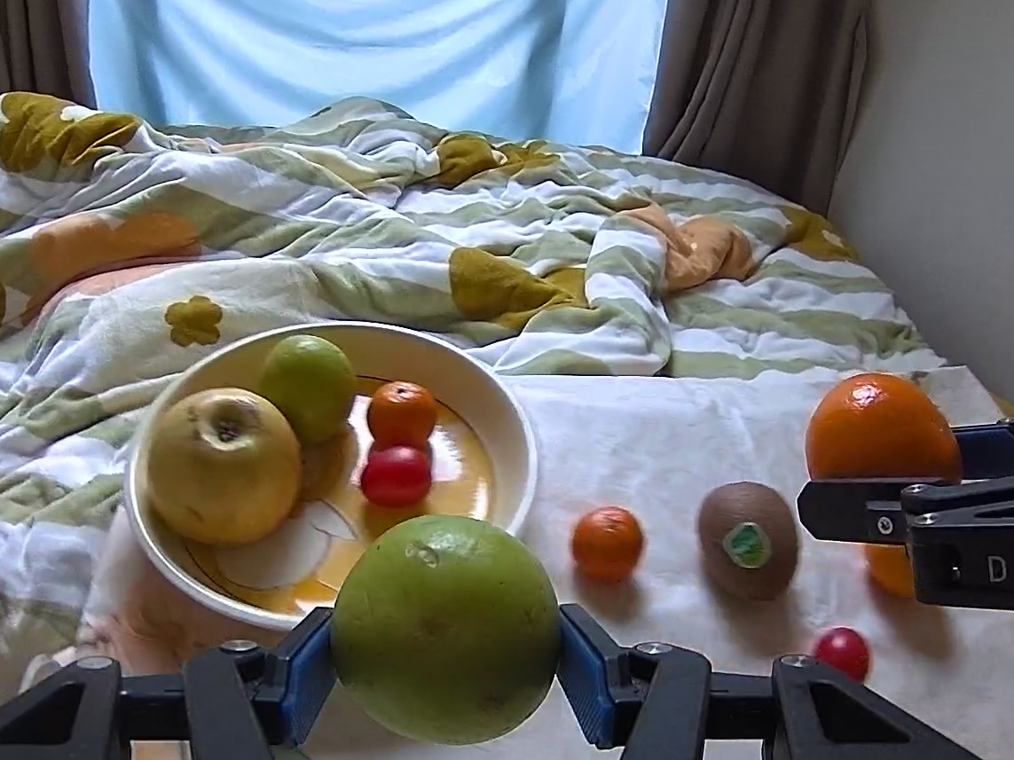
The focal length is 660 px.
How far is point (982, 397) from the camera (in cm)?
42.2
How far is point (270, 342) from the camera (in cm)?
35.8
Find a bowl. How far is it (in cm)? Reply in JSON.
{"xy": [272, 581], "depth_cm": 28.0}
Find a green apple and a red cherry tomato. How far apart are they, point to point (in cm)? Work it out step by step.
Green apple: pixel (445, 629), depth ≈ 11.7 cm
Red cherry tomato: pixel (396, 477), depth ≈ 30.1 cm
Gap across the image ≈ 3.4 cm
Depth gap = 30.1 - 11.7 = 18.4 cm
Straight-line distance = sqrt(gap across the image^2 + depth gap^2) = sqrt(3.4^2 + 18.4^2) = 18.7 cm
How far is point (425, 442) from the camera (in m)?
0.330
